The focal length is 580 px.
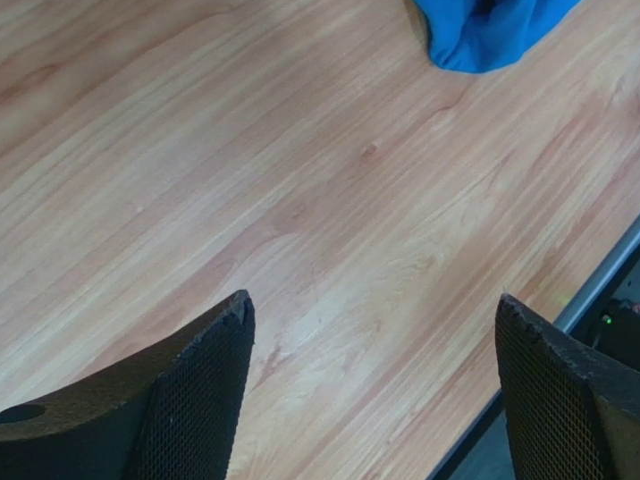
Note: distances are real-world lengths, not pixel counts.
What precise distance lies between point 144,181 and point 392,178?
0.414 feet

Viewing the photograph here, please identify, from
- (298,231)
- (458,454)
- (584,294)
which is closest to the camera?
(298,231)

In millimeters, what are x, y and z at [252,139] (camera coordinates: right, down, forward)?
(-26, -40, 233)

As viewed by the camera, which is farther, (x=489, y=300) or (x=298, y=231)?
(x=489, y=300)

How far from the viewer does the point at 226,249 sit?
244 mm

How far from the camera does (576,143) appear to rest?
39.3 centimetres

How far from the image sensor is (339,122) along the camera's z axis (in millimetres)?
257

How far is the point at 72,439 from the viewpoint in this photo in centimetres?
6.5

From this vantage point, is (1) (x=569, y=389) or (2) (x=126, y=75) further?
(2) (x=126, y=75)

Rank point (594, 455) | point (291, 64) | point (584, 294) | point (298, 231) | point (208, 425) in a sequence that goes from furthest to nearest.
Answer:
point (584, 294) → point (298, 231) → point (291, 64) → point (208, 425) → point (594, 455)

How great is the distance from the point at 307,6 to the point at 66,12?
0.290 feet

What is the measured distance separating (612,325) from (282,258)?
0.364m

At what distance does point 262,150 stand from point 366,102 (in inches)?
2.26

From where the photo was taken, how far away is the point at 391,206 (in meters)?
0.297

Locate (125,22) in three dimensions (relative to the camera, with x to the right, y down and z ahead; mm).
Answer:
(-62, -69, 190)

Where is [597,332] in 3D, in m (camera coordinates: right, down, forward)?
(0.247, 0.082, 0.496)

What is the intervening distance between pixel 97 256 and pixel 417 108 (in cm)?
16.2

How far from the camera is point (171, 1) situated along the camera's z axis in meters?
0.196

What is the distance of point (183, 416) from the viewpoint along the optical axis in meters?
0.099

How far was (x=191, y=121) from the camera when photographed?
0.215 meters

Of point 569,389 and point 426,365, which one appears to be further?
point 426,365

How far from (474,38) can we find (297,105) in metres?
0.098

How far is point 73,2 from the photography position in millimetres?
179
